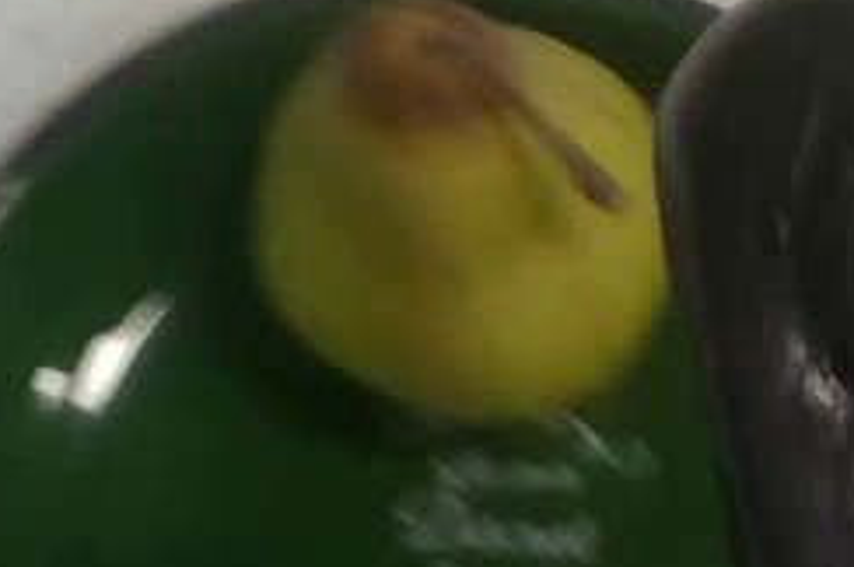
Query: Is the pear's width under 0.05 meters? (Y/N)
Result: N.
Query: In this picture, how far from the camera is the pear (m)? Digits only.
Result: 0.366
